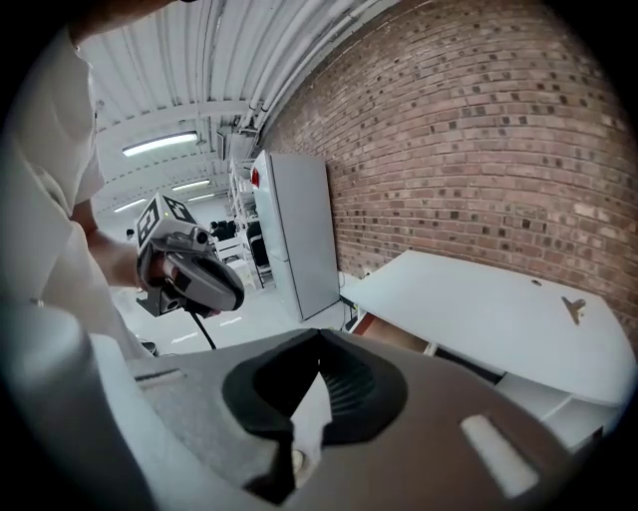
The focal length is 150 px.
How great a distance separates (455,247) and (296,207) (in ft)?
2.013

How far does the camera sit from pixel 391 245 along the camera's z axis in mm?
560

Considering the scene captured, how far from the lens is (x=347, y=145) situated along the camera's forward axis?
564 millimetres

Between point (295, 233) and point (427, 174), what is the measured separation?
1.803ft

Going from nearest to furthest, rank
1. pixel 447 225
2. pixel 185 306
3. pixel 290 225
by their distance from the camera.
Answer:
pixel 185 306 → pixel 447 225 → pixel 290 225

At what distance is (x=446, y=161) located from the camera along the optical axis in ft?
1.001

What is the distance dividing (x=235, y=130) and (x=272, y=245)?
70.97 inches

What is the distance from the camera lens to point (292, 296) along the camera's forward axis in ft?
2.431

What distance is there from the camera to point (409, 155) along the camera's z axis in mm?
385

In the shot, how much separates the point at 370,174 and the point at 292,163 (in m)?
0.329

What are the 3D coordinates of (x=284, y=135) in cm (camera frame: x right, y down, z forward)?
(-27.2, -91.7, 96.3)

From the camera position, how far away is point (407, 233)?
48.8 centimetres

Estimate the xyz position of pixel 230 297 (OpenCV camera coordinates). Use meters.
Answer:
(-0.098, 0.048, 0.147)

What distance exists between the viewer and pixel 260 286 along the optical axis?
135.3cm

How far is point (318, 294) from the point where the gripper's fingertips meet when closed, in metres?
0.736

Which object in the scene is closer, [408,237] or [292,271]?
[408,237]

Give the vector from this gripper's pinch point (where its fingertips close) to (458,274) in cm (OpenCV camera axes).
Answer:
(36.3, 0.0, 19.8)

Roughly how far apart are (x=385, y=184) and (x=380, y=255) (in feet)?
0.961

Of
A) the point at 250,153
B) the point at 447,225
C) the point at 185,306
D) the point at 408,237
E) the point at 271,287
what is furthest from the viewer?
the point at 250,153

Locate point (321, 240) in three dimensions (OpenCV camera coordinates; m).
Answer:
(0.008, -0.073, 0.758)

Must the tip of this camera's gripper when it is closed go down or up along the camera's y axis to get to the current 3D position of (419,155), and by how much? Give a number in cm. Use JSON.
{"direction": "up", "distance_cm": 35.6}

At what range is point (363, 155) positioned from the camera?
20.56 inches

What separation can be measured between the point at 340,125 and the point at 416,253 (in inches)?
24.65

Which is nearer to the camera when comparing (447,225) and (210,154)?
(447,225)

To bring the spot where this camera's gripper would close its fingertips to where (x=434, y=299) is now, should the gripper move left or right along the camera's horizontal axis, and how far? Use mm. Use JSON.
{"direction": "right", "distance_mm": 250}

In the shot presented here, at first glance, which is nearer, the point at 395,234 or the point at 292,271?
the point at 395,234

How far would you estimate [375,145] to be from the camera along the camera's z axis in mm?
464
